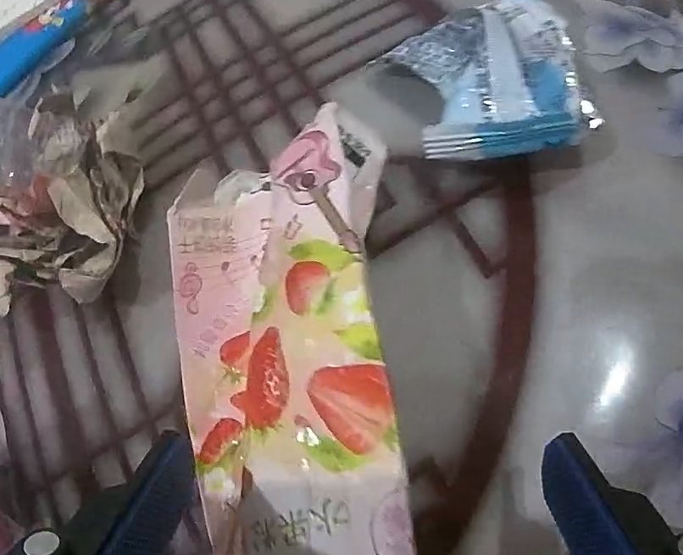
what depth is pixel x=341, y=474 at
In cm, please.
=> 9.8 cm
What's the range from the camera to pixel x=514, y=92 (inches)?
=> 5.6 in
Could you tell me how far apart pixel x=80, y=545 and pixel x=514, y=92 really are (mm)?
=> 154 mm
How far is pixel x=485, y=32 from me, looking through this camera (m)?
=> 0.147 m
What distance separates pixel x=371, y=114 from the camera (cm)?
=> 19.1 cm
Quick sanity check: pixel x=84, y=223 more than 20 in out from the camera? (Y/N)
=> N
